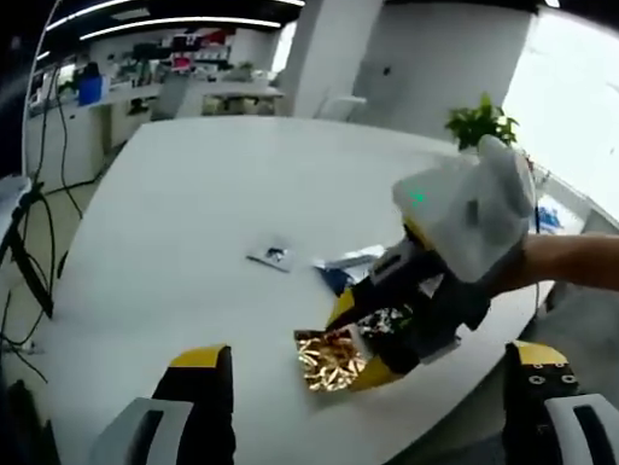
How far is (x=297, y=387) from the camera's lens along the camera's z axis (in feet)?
0.641

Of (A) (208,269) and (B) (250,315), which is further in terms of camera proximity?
(A) (208,269)

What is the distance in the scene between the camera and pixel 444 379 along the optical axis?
20.4 centimetres

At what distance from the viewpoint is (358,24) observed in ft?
6.844

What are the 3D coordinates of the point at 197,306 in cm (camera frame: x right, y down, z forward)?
(-12.3, 7.6, 24.8)

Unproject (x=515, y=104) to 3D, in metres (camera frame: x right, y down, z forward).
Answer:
(1.847, -1.253, 1.583)

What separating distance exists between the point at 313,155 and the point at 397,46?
2960mm

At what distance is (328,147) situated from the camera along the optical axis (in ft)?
2.592

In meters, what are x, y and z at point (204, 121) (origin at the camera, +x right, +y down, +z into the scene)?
(-0.432, -0.429, 0.884)

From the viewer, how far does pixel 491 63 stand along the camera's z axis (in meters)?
1.637

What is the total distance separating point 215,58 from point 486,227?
5762 mm

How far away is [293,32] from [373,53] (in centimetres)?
116.5

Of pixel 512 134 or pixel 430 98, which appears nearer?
pixel 512 134

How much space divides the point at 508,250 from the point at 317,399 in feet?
0.616

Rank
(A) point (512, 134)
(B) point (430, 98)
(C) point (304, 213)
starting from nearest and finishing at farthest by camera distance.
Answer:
(C) point (304, 213) < (A) point (512, 134) < (B) point (430, 98)

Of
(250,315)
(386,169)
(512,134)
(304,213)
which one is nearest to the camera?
(250,315)

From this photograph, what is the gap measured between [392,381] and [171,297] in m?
0.236

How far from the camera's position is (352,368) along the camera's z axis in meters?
0.191

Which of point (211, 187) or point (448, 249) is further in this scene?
point (211, 187)

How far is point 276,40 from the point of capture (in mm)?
4309

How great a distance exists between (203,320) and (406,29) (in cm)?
357.6

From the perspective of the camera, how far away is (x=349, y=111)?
4.498ft

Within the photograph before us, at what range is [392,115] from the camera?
9.214ft
